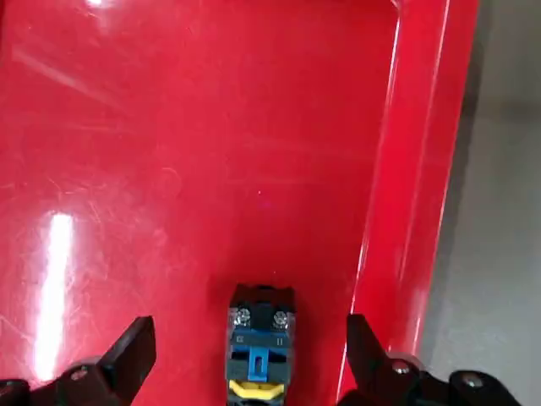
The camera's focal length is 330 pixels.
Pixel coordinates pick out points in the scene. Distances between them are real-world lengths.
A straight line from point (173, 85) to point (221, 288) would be 110 millimeters long.
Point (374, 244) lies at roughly 165 millimeters from the camera.
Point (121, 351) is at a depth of 112 millimeters.
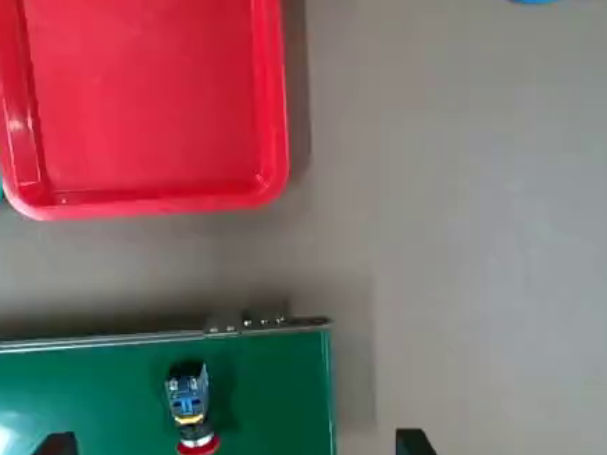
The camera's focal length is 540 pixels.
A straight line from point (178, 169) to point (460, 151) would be 269 millimeters long.
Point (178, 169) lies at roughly 508 millimeters from the camera.
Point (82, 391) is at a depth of 471 millimeters.
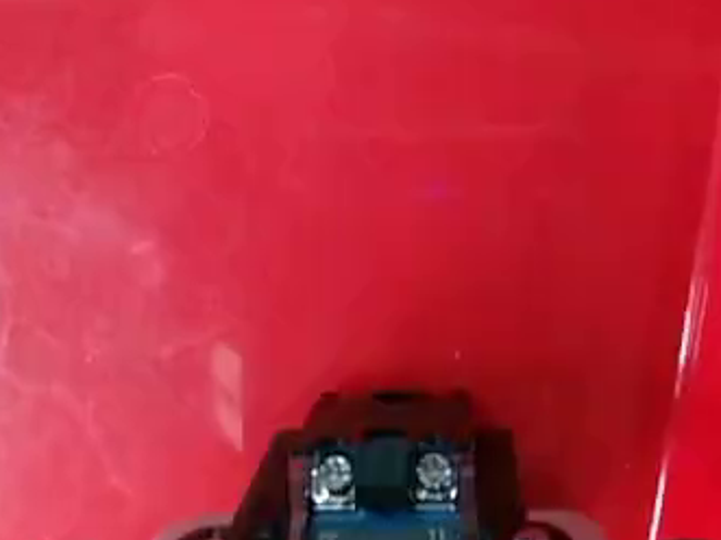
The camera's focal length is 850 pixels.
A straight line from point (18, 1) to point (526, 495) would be 140 millimeters long.
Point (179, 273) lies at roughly 172 millimeters from the camera.
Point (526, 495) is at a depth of 169 millimeters.
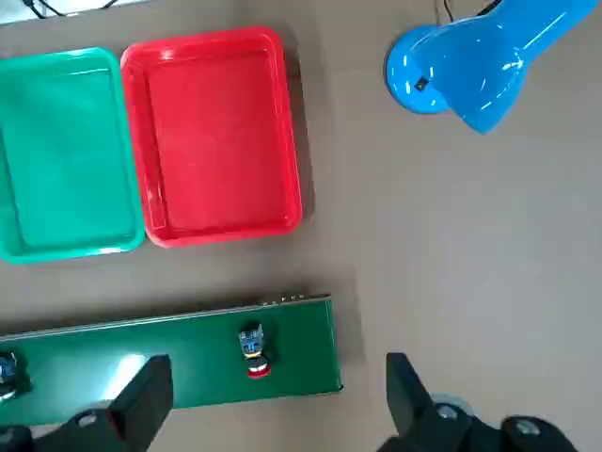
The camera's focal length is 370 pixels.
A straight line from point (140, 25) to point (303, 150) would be 342 millimeters long.
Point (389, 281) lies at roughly 633 millimeters from the camera.
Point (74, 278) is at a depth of 645 millimeters.
